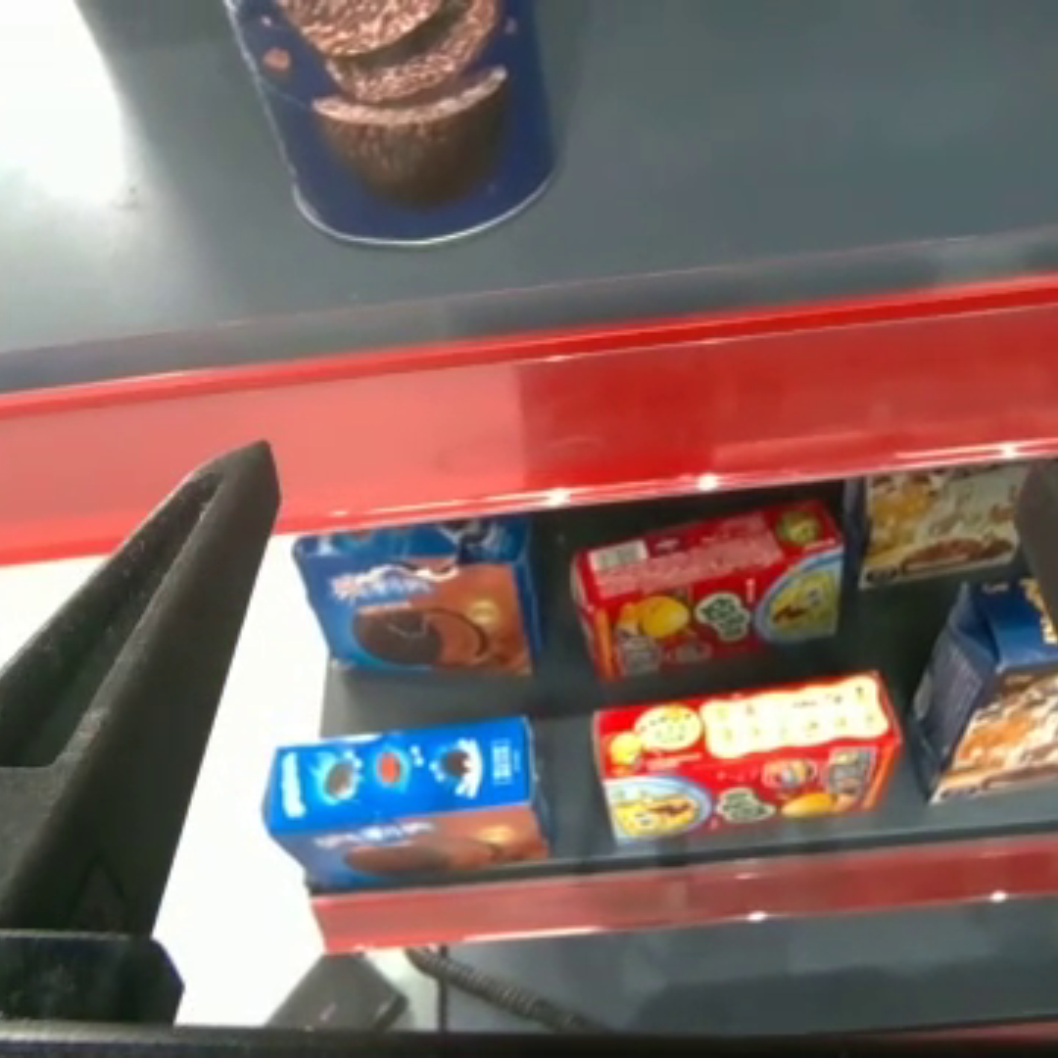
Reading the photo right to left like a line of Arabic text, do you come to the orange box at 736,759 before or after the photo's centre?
before
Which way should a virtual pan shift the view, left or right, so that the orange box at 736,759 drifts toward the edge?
left
